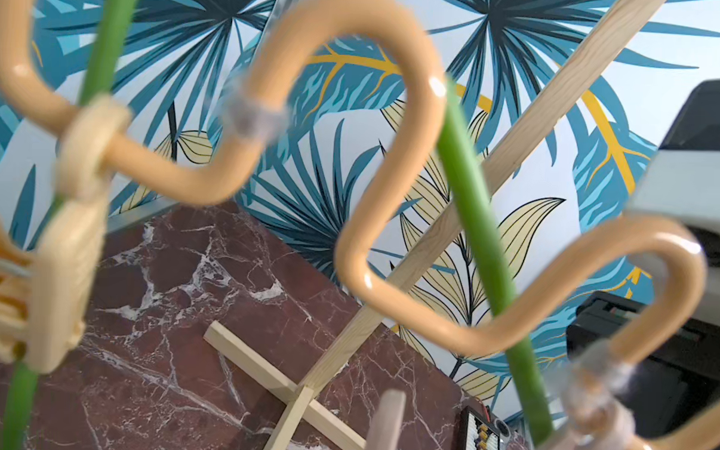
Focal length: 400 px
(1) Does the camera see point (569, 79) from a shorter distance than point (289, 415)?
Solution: yes
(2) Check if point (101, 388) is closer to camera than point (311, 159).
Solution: yes
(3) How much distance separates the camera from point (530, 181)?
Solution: 0.623 m
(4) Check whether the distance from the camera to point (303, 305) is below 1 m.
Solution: yes
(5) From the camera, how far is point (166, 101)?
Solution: 0.534 m
